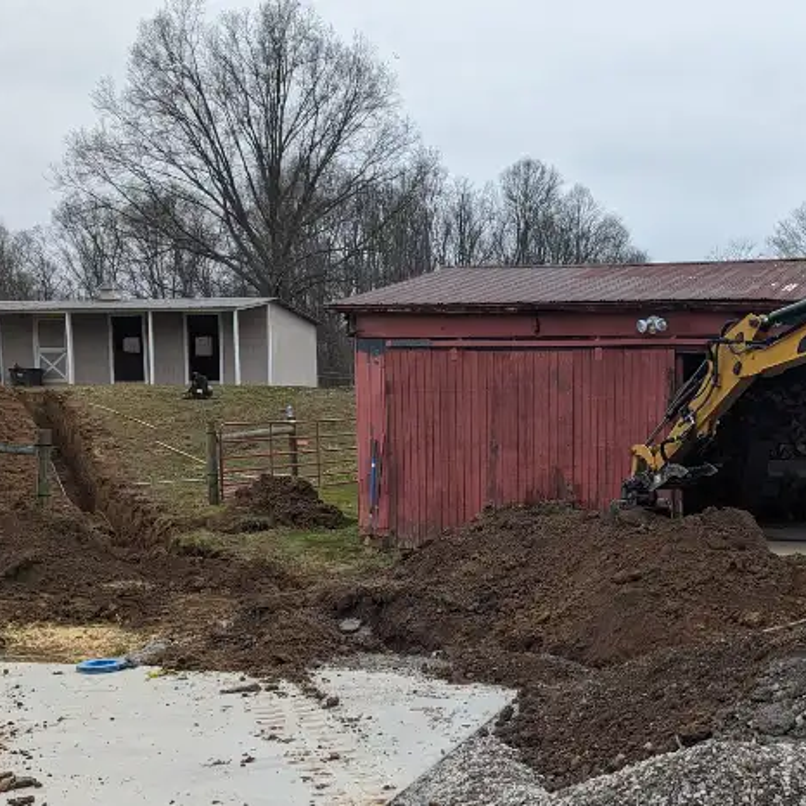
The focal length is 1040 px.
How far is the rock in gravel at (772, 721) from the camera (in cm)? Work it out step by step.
Edges: (750, 722), (795, 722)
Physical span ≈ 21.9 cm
Span in the image = 795 − 750 = 45 px
Depth = focal length × physical span / span in the image = 1040 × 21.9 / 45 = 506.1 cm
